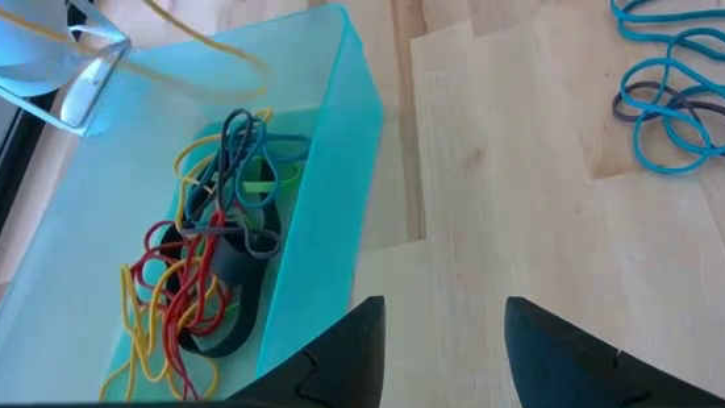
[INFO] the shallow translucent green plastic bin located at [51, 340] side relative to gripper (left/right): Left
[INFO] remaining stroke from the jaw tips to the shallow translucent green plastic bin located at [51, 340]: 0.163 meters
